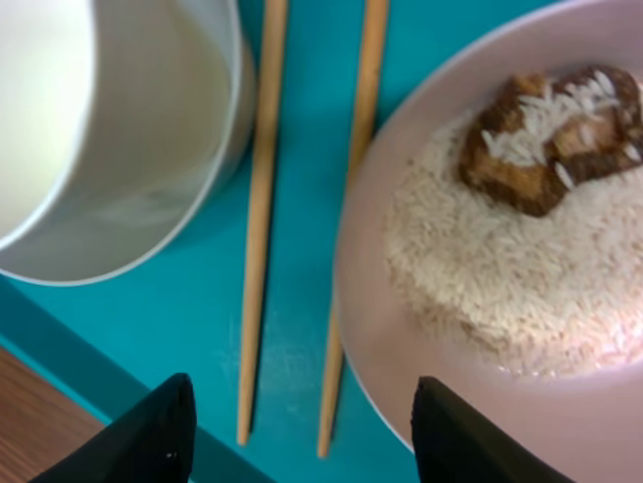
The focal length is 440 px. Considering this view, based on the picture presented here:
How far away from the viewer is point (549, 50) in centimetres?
10.4

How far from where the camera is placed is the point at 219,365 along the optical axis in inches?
6.74

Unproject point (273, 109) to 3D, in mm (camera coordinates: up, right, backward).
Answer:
(45, -16, -147)

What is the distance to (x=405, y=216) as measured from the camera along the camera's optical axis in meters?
0.137

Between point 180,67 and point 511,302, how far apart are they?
114 millimetres

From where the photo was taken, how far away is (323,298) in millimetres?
158

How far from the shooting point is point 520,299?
13.5 centimetres

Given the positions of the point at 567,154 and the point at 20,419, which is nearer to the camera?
the point at 567,154

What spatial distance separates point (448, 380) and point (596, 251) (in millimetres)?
58

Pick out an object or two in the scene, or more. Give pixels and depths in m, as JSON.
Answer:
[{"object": "chopsticks", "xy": [259, 215], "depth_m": 0.154}, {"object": "pinkish dish", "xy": [393, 356], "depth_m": 0.131}]

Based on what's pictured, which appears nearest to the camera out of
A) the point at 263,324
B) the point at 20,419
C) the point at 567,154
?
the point at 567,154

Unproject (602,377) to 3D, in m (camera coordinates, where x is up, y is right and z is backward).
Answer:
(-0.043, 0.089, -0.141)

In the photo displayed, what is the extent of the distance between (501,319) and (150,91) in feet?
0.389

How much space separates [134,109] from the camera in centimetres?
8.1

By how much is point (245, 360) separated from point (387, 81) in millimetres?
112

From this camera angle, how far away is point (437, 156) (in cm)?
13.1

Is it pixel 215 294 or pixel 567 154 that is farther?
pixel 215 294

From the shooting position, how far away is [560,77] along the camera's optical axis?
113 mm
